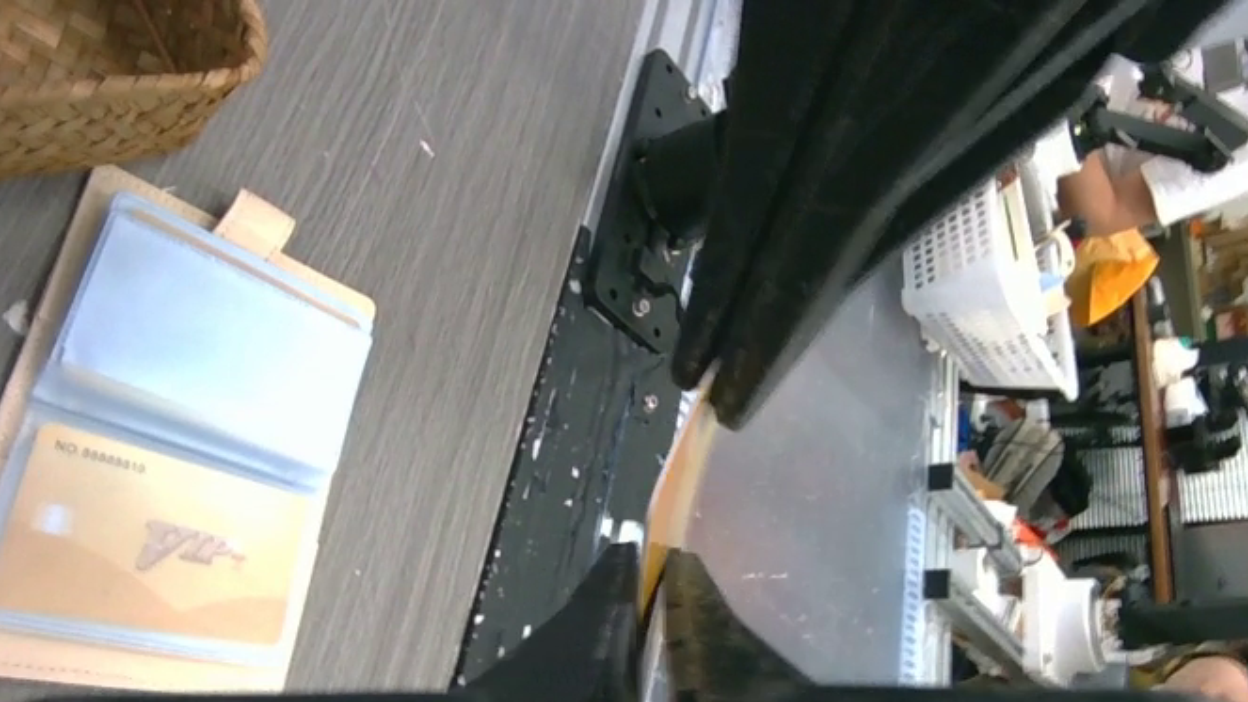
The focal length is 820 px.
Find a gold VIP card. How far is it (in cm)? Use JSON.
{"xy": [151, 544], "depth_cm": 25.5}
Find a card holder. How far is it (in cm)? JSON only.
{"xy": [211, 352], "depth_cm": 27.0}
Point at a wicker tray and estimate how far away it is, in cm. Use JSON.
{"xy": [108, 104], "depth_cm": 21.6}
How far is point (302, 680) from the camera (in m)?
0.294
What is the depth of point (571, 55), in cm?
46.4
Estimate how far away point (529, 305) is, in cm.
41.3
